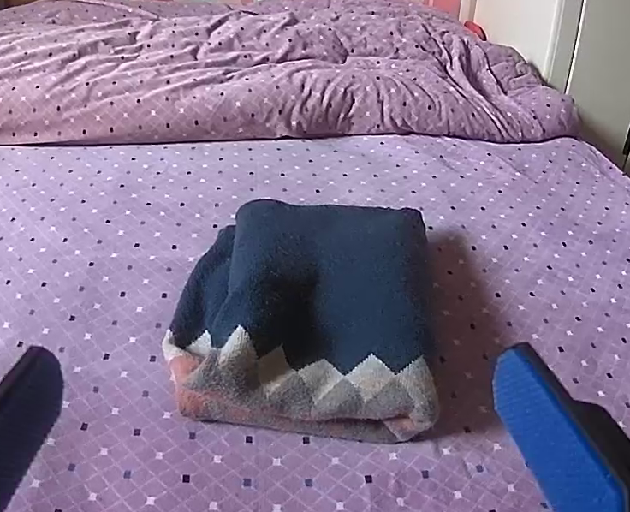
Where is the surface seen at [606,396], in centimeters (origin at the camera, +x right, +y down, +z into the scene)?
(32.5, 16.5, 51.1)

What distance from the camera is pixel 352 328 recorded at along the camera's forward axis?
1.617 feet

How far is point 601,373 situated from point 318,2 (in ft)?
4.04

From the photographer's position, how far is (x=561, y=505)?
8.5 cm

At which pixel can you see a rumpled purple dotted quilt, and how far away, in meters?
[147,66], 0.943 meters

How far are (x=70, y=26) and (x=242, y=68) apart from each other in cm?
40.5

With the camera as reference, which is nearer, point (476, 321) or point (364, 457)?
point (364, 457)

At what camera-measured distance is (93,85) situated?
889mm

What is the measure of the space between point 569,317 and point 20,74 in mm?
1028

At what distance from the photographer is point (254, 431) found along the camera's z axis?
468mm

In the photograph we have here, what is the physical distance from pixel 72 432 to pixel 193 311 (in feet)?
0.56

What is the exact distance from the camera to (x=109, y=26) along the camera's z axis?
3.294ft

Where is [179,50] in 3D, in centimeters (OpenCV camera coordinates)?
(-27.6, -41.8, 99.4)

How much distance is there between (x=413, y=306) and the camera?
505mm

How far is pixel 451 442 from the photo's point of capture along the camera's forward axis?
46.6 centimetres

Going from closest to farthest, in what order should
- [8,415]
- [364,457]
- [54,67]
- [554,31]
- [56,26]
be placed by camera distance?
[8,415]
[364,457]
[54,67]
[56,26]
[554,31]

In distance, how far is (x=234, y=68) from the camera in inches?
38.99

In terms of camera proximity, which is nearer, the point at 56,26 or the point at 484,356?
the point at 484,356
